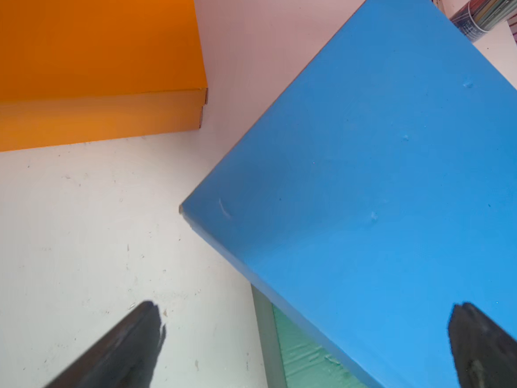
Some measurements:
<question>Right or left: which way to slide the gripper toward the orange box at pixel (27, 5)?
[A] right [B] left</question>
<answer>B</answer>
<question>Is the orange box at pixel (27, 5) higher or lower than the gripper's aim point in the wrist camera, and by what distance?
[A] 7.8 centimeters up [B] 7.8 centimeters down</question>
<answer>A</answer>
